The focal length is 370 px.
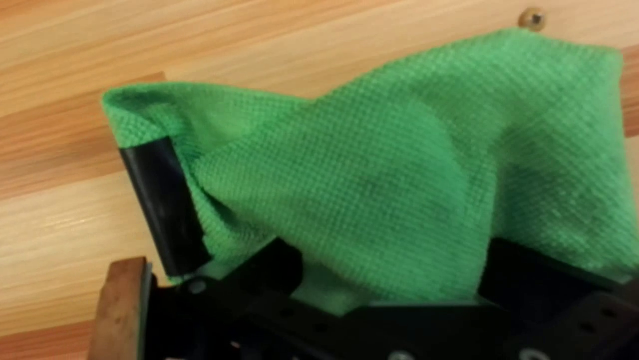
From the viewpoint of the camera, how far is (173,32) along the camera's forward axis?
14.2 centimetres

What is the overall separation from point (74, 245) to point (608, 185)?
0.212 meters

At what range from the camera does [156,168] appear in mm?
135

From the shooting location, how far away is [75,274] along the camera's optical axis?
0.578ft

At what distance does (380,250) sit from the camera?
12.6cm

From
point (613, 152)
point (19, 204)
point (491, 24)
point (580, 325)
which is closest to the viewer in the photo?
point (580, 325)

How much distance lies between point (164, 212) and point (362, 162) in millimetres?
77

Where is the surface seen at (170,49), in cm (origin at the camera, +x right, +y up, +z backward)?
(-5.9, 5.2, -14.4)

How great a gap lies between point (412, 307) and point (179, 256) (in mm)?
91

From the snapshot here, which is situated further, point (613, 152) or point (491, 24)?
point (491, 24)

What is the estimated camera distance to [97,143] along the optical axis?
0.514ft

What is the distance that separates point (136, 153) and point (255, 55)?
0.189 feet

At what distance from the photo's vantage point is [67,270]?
0.176m

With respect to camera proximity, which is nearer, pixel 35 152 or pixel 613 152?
pixel 613 152

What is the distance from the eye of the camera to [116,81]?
14.8 cm

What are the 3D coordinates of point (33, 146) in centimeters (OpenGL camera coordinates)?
(-12.4, 1.5, -15.9)

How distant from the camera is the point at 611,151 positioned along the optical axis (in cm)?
10.6

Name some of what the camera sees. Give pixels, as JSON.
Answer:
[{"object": "dark strip", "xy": [164, 205]}]
